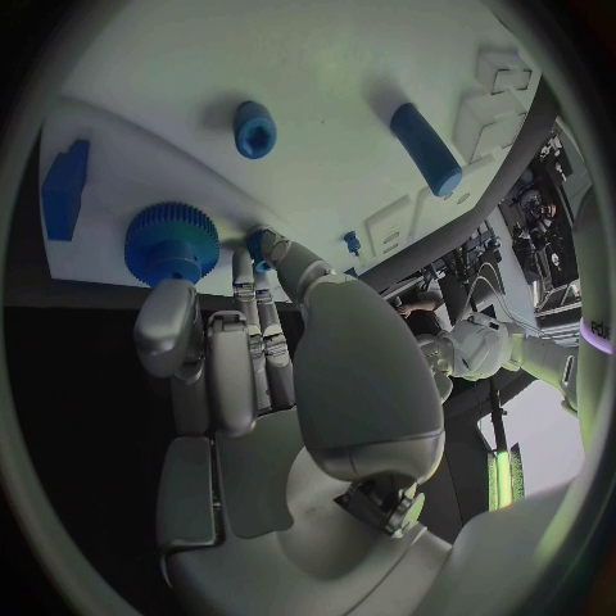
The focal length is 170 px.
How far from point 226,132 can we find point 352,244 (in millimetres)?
148

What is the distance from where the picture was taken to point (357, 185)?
109mm

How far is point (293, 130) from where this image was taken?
0.192 feet

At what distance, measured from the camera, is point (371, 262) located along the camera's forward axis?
287 millimetres

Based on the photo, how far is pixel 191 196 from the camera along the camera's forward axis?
0.074 meters

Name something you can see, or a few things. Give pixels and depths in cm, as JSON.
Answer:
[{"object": "gear", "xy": [171, 243], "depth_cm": 7.6}]

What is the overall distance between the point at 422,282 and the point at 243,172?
1.753m

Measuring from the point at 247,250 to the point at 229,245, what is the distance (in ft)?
0.048

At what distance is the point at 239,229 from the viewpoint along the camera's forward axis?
11.1 cm

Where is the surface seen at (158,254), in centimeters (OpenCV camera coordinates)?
(-7.8, -2.3, 7.3)

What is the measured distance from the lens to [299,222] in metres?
0.126

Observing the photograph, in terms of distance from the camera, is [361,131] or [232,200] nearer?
[361,131]

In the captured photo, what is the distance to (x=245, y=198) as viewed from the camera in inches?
3.60

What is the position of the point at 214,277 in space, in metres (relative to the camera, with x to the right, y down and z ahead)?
(-0.082, -0.022, 0.147)

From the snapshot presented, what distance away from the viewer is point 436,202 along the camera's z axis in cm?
15.2

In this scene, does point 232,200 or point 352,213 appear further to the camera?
point 352,213

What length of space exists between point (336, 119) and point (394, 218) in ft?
0.430

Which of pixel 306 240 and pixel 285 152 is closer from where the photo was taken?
pixel 285 152
